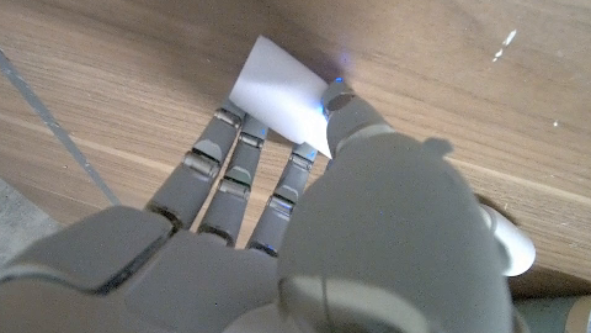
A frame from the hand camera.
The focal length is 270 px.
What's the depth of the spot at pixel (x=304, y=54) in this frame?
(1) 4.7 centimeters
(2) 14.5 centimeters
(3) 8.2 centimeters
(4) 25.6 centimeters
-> 2
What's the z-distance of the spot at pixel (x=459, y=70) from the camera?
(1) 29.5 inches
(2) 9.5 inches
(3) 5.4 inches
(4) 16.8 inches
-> 3
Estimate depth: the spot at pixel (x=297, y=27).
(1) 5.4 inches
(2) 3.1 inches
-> 1
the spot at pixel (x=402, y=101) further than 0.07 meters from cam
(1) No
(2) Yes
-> 2
